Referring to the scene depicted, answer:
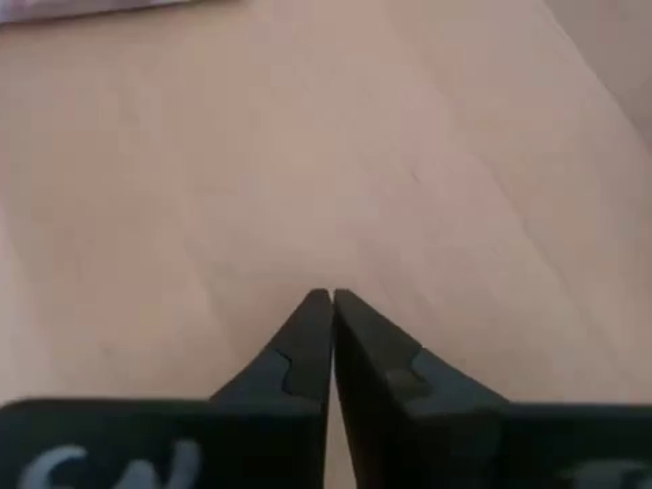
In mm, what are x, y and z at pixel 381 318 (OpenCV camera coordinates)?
(11, 15, 89)

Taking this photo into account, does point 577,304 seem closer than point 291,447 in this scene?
No

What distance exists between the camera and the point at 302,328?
0.274 feet

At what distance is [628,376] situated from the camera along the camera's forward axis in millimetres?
146

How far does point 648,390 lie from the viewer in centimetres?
14.5

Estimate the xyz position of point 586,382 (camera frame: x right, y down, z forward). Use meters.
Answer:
(0.080, 0.043, 0.144)

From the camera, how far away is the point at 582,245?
0.154 meters

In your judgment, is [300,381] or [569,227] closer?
[300,381]

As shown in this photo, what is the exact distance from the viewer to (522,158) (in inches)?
6.30

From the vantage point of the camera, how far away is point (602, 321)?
0.149 meters

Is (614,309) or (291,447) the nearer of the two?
(291,447)

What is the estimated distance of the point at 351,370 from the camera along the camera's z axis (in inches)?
3.48

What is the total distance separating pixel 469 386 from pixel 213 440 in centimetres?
4.2

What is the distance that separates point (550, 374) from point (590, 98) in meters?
0.099

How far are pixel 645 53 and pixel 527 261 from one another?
94 mm

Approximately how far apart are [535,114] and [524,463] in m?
0.155

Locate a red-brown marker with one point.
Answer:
(61, 11)

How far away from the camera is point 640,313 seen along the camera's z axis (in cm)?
15.1
